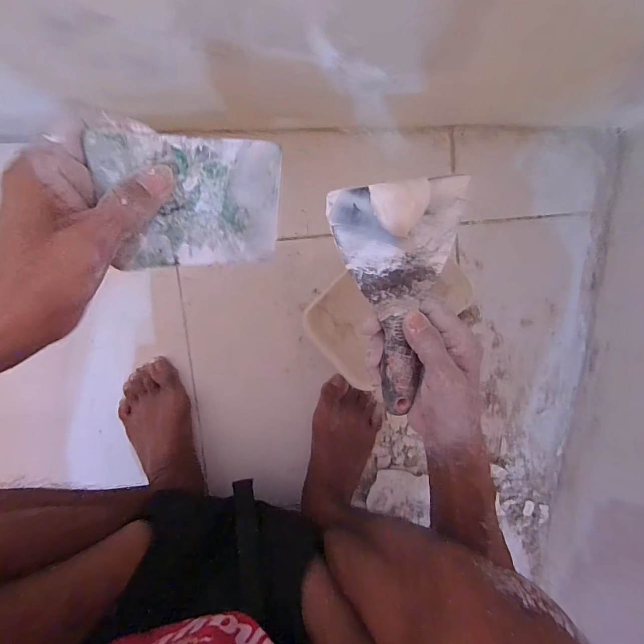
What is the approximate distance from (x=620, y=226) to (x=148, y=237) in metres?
0.61

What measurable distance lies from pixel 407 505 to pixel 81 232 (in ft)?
1.78

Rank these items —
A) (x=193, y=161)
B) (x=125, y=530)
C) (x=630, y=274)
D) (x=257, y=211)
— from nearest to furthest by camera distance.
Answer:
(x=193, y=161)
(x=257, y=211)
(x=125, y=530)
(x=630, y=274)

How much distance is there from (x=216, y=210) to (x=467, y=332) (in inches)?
8.21

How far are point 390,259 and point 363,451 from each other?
360 millimetres

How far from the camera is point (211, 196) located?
9.14 inches

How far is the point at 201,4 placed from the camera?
0.28 metres

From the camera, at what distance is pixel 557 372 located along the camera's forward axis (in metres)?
0.58

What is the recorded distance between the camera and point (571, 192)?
0.54 meters

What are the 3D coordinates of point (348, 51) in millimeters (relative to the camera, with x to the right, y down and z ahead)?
(24, -246, 340)

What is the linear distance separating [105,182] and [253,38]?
0.21m

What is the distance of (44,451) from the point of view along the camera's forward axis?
20.52 inches

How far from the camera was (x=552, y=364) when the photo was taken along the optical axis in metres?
0.57

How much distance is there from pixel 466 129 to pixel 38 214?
1.748ft

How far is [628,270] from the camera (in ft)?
1.68

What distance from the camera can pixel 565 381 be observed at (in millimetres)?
575

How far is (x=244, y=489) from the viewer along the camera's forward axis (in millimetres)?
473

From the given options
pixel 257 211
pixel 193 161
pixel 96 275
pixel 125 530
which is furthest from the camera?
pixel 125 530

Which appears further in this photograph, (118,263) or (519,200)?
(519,200)

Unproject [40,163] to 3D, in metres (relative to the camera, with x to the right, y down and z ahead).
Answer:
(-0.134, -0.076, 0.178)

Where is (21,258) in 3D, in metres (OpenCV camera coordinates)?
(-0.143, -0.030, 0.178)

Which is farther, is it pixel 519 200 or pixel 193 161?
pixel 519 200

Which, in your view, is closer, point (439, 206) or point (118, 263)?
point (118, 263)
